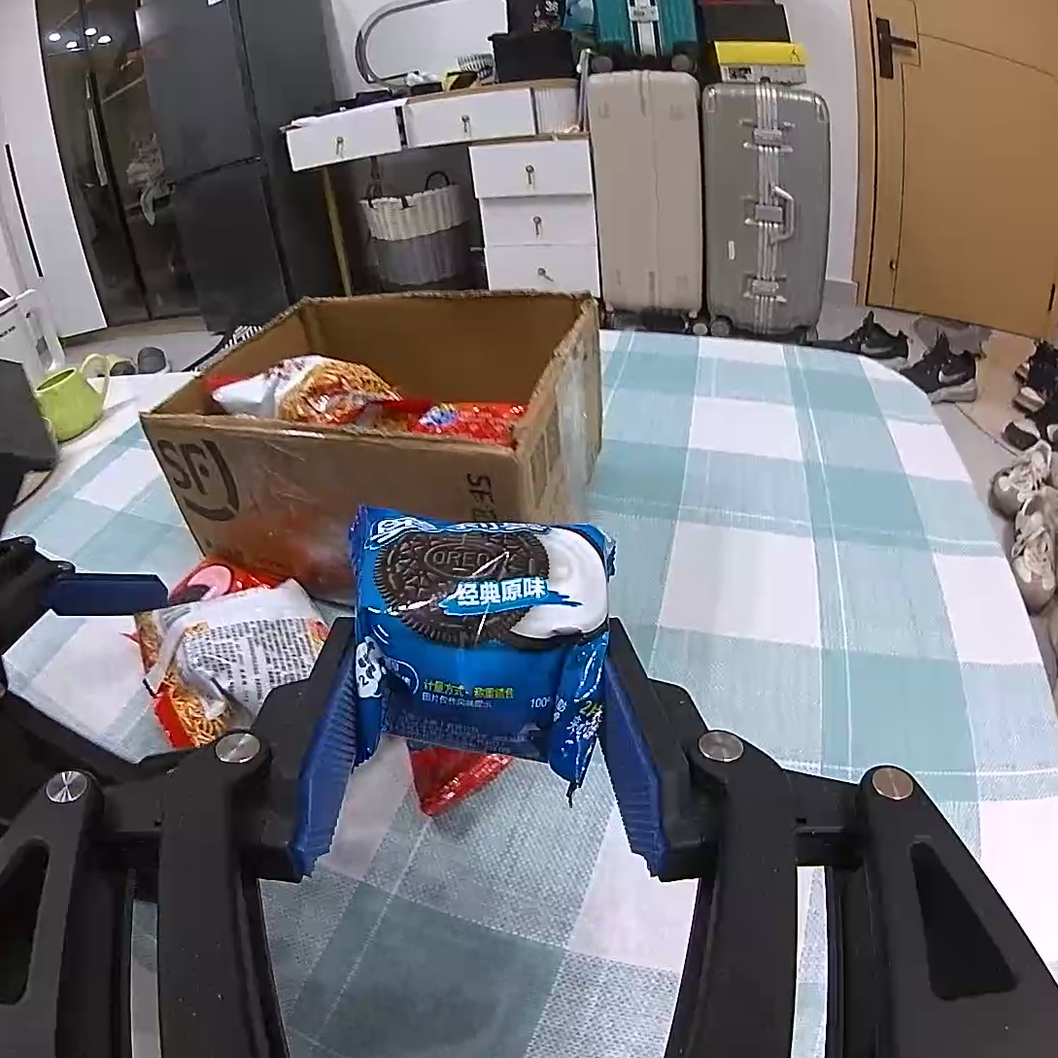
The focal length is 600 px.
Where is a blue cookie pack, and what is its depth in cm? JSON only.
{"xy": [484, 632], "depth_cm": 9.9}
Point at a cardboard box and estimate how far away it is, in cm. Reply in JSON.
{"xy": [267, 496], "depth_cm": 27.8}
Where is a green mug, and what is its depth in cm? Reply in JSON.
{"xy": [68, 400], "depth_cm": 77.6}
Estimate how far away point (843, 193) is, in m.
1.720
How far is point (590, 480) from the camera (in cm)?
36.0
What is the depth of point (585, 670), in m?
0.099
